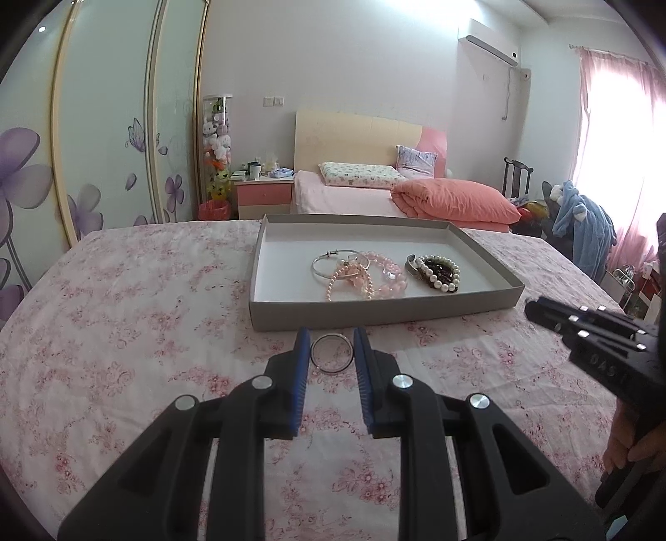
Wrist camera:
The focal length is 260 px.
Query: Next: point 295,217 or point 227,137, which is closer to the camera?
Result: point 295,217
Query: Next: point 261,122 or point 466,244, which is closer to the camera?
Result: point 466,244
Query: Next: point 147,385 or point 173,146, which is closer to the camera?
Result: point 147,385
